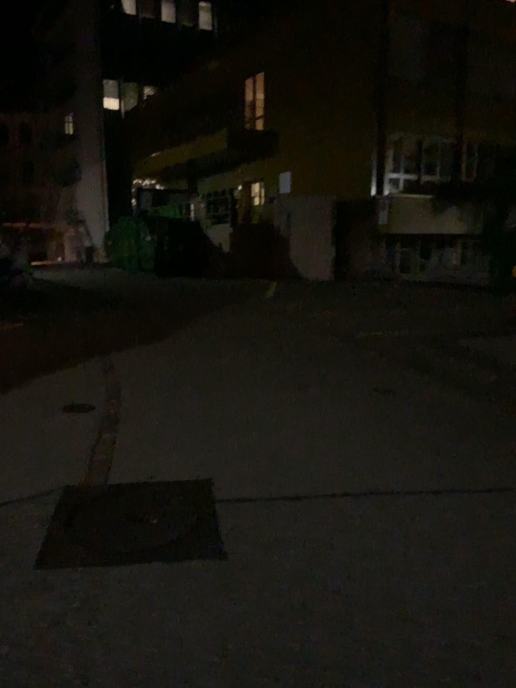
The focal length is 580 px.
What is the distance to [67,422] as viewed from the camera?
4293 millimetres

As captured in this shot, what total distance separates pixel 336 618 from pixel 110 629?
85 centimetres

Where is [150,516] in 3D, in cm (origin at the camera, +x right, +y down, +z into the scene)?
(-55, 93, 298)

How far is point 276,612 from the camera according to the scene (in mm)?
2248

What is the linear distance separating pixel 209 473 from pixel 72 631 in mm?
1515

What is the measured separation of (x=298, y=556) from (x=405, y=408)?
7.79 feet

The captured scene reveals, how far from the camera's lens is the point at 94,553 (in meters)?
2.61

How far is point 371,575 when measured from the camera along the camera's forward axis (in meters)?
2.51

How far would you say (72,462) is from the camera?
12.0ft

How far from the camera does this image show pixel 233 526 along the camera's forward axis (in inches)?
114

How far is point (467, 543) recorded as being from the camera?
2812 mm

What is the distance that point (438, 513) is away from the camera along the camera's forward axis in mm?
3109

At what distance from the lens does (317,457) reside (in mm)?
3850

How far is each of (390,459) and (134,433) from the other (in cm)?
180

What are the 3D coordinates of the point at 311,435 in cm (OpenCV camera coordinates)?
(40, 72, 420)

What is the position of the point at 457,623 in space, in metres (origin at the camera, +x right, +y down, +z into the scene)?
(0.77, 1.10, 2.21)
